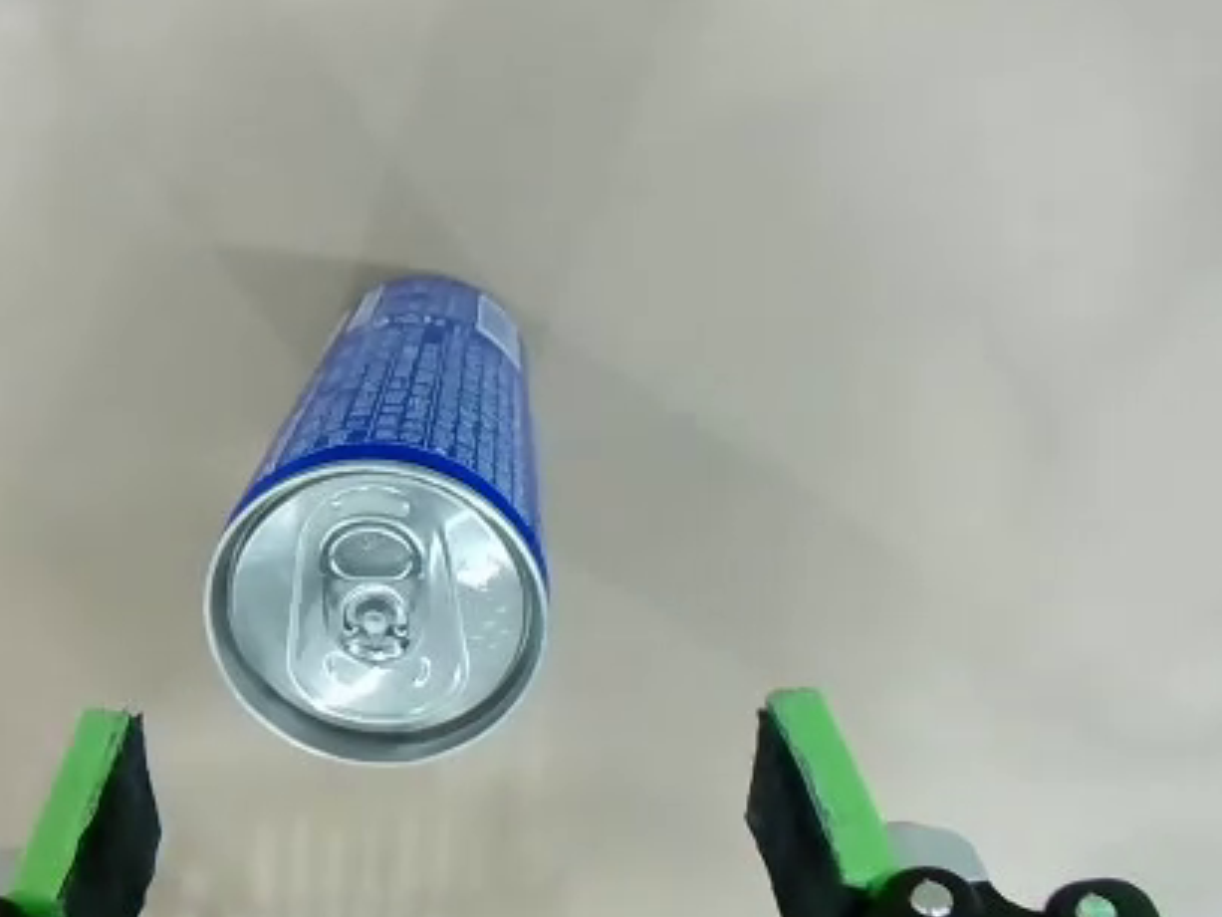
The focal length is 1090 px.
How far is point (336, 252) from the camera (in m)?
0.269
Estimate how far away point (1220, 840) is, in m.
0.331
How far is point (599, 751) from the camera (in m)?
0.318
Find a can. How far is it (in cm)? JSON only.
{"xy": [380, 577], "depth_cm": 15.9}
